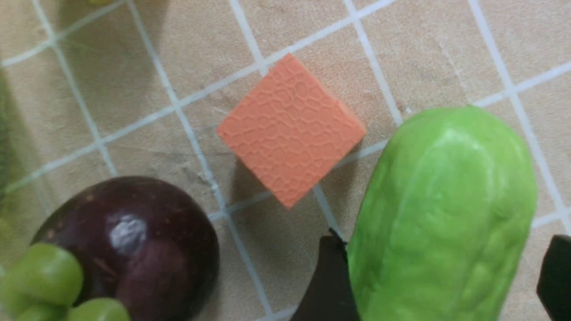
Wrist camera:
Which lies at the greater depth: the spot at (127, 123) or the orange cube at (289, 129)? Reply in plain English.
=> The spot at (127, 123) is more distant.
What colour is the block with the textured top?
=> Orange-red
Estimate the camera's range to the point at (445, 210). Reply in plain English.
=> Depth: 0.106 meters.
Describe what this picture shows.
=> A wrist camera looks down at a beige surface with a pale grid of lines, where a block, a dark round fruit with a green top and a long green object lie near dark gripper fingers.
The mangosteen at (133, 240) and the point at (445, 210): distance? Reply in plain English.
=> Roughly 0.095 meters in a straight line.
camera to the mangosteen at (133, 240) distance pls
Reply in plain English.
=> It's about 0.130 meters away.
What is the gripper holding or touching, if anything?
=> The gripper's fingers are on either side of a long, rounded green object, but it isn't clear whether they are gripping it.
